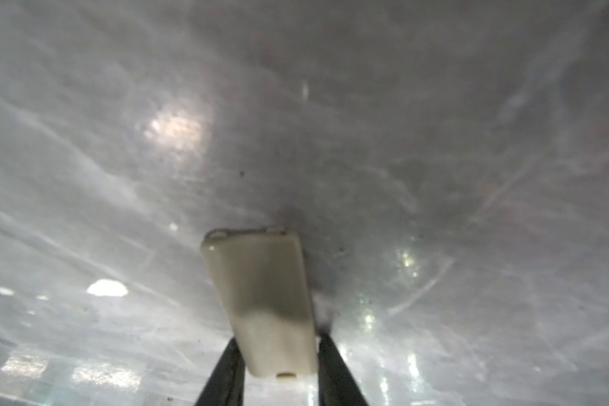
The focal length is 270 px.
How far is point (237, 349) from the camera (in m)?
0.084
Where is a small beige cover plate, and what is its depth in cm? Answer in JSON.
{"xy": [254, 262], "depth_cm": 6.4}
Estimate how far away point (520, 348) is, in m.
0.091
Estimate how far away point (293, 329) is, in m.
0.077
